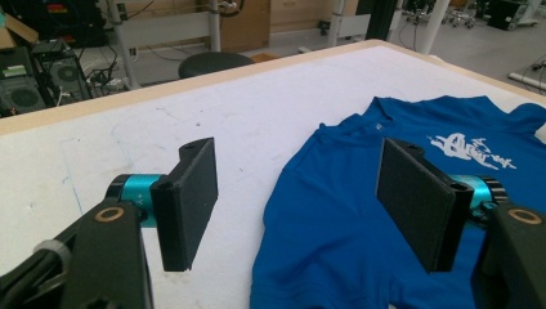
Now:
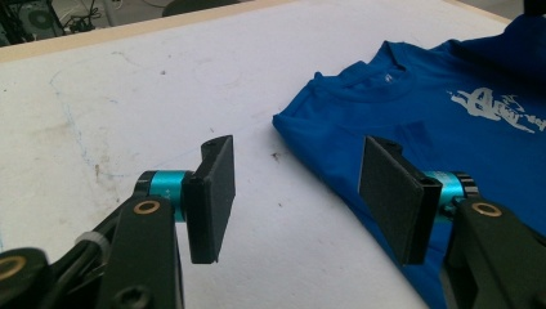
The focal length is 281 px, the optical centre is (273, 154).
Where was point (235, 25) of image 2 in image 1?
[251, 84]
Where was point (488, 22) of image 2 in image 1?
[462, 78]
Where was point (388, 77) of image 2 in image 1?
[378, 126]
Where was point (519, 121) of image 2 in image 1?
[486, 160]
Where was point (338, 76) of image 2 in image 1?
[338, 126]
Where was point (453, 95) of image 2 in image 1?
[432, 140]
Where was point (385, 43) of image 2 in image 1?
[375, 98]
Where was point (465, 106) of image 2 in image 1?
[442, 148]
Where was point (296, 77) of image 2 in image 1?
[305, 127]
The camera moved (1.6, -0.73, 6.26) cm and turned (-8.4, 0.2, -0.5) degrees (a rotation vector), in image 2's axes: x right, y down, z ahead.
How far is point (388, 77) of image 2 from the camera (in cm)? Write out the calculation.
Same point in image 1: (378, 126)
Lens distortion: small
Without the rotation = (378, 126) rotated by (8.4, -0.2, 0.5) degrees = (380, 84)
Parallax in x = 380 - 388 = -8 px, too small to triangulate
Depth ≈ 29.3 cm
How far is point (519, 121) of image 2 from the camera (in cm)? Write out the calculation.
Same point in image 1: (486, 160)
Lens distortion: small
Without the rotation = (486, 160) rotated by (8.4, -0.2, 0.5) degrees = (486, 121)
Parallax in x = 486 - 519 = -33 px
Pixels from centre = 486 - 273 = 213 px
Depth = (focal length * move right - pixels from centre * move ahead) / parallax = (281 * 1.6 - 213 * 6.26) / (-33) = (449.6 - 1333.38) / (-33) = -883.78 / (-33) = 26.8 cm
